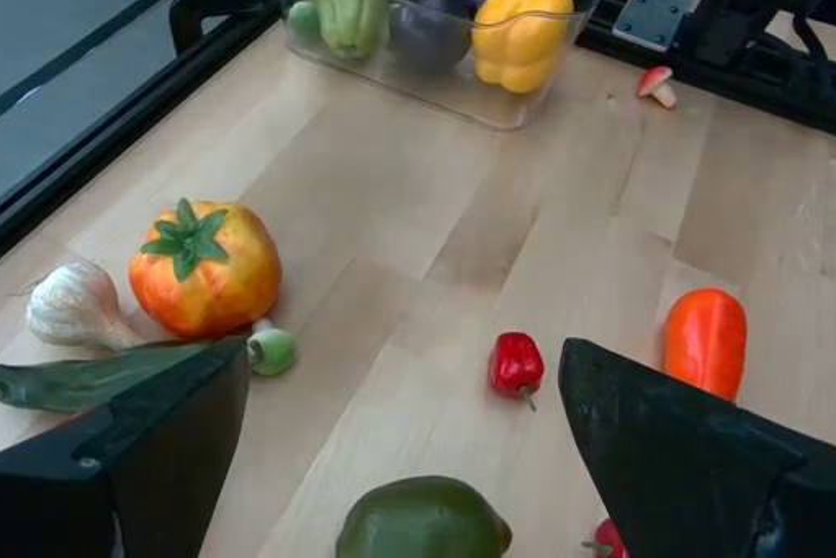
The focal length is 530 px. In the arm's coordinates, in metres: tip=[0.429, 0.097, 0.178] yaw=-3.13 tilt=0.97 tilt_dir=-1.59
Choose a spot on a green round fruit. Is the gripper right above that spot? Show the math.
Green round fruit: pixel (426, 519)
Spot straight below the gripper: (372, 510)
Error right in the picture ~ 0.023 m
Error up in the picture ~ -0.005 m
Picture right, in the arm's axes = (cos(yaw), sin(yaw)) = (cos(-3.13), sin(-3.13)) = (-1.000, -0.012)
Picture up, in the arm's axes = (-sin(yaw), cos(yaw)) = (0.012, -1.000)
Move = error right * picture right + error up * picture up = 0.023 * (-1.000, -0.012) + (-0.005) * (0.012, -1.000) = (-0.023, 0.005) m
Goal = tip + move = (0.429, 0.097) + (-0.023, 0.005) = (0.406, 0.102) m
Length of the move = sqrt((-0.023)**2 + 0.005**2) = 0.024 m
Lined up (within 0.02 m)? 0.024 >= 0.02, so no
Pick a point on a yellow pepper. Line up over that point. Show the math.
Yellow pepper: pixel (521, 10)
Spot straight below the gripper: (372, 510)
Error right in the picture ~ 0.115 m
Error up in the picture ~ 0.343 m
Picture right, in the arm's axes = (cos(yaw), sin(yaw)) = (cos(-3.13), sin(-3.13)) = (-1.000, -0.012)
Picture up, in the arm's axes = (-sin(yaw), cos(yaw)) = (0.012, -1.000)
Move = error right * picture right + error up * picture up = 0.115 * (-1.000, -0.012) + 0.343 * (0.012, -1.000) = (-0.111, -0.344) m
Goal = tip + move = (0.429, 0.097) + (-0.111, -0.344) = (0.318, -0.247) m
Length of the move = sqrt((-0.111)**2 + (-0.344)**2) = 0.361 m
Lined up before moving (within 0.02 m)? 0.361 >= 0.02, so no
